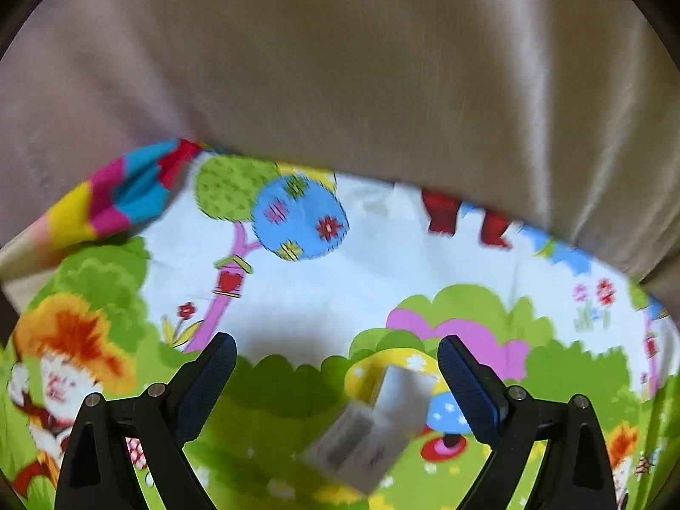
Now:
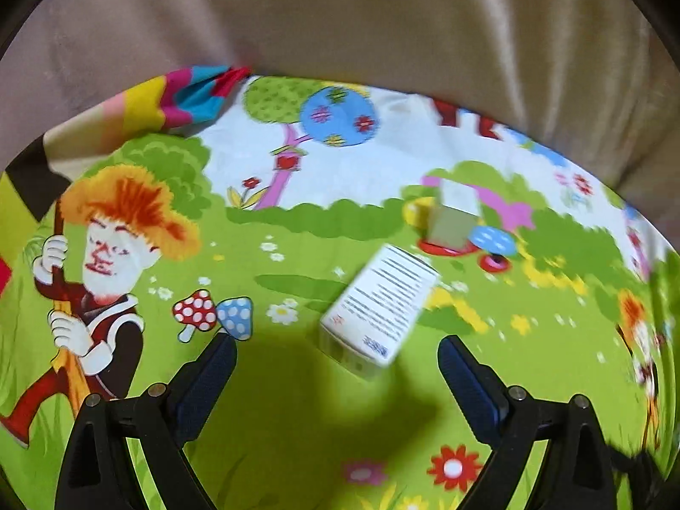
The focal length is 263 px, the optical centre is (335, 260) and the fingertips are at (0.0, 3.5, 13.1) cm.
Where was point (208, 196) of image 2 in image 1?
[144, 325]
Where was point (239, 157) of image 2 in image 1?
[179, 269]
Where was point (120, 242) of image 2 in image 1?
[68, 375]
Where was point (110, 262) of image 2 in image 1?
[63, 392]
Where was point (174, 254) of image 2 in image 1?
[115, 390]
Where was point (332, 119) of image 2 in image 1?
[289, 220]
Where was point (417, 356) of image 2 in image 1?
out of view
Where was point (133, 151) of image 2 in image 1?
[70, 271]
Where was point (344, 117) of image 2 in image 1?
[303, 217]
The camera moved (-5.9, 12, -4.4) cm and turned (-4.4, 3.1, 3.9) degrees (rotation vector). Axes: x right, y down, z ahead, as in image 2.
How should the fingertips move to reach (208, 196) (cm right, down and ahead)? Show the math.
In image 1: (144, 325)
Lens distortion: too large to triangulate
Depth by eye ≈ 23.1 cm
Right of the camera ≈ -12.5 cm
Down from the camera ≈ -6.3 cm
From the fingertips = (right, down, depth) - fingertips = (-12.5, -6.3, 23.1) - (0.0, 3.5, 13.1) = (-12.5, -9.8, 10.0) cm
Between the fingers? no
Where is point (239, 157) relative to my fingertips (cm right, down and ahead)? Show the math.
In image 1: (179, 269)
Lens distortion: too large to triangulate
Depth by eye ≈ 26.6 cm
Right of the camera ≈ -10.9 cm
Down from the camera ≈ -11.7 cm
From the fingertips = (right, down, depth) - fingertips = (-10.9, -11.7, 26.6) - (0.0, 3.5, 13.1) = (-10.9, -15.2, 13.5) cm
Between the fingers? no
